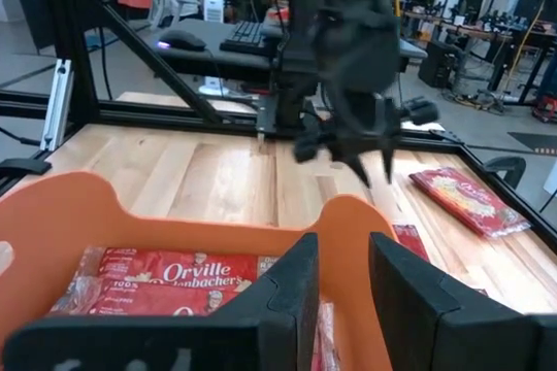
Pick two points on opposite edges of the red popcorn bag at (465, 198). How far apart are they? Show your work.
Real size ≈ 16.8 cm
Edge pixels: (429, 170), (510, 233)
Apparent size = sqrt((510 - 429)^2 + (233 - 170)^2) = 103 px
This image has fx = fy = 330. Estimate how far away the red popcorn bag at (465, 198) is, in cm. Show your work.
Distance = focal length * real size / apparent size = 330 * 16.8 / 103 = 53.8 cm
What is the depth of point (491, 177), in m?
0.61
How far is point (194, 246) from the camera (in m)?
0.30
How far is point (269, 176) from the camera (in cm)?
52.6
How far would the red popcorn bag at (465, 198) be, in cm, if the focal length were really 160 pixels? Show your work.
Distance = focal length * real size / apparent size = 160 * 16.8 / 103 = 26.1 cm
